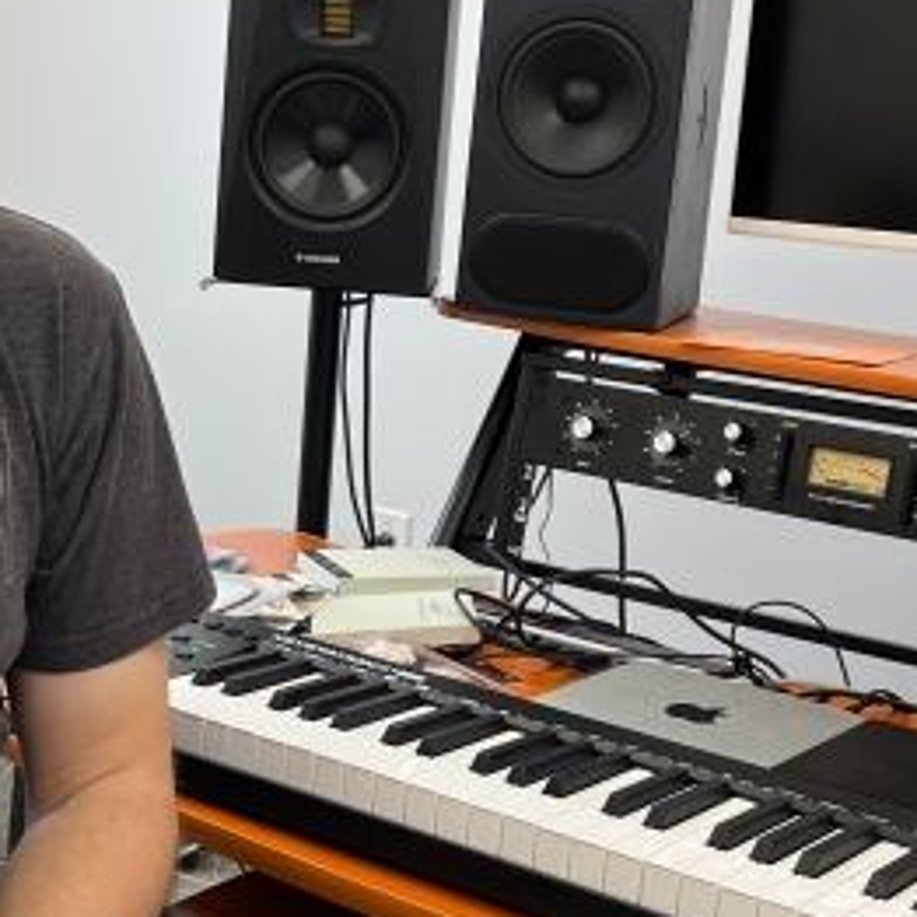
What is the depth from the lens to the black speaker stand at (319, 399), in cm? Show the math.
Opposite edges: (329, 288), (312, 540)
Physical span across the view ≈ 28.5 cm
Span in pixels = √((329 − 312)² + (540 − 288)²) = 253 px
Focal length ≈ 1890 px
Distance from the camera = focal length × physical span / span in pixels = 1890 × 28.5 / 253 = 212.9 cm
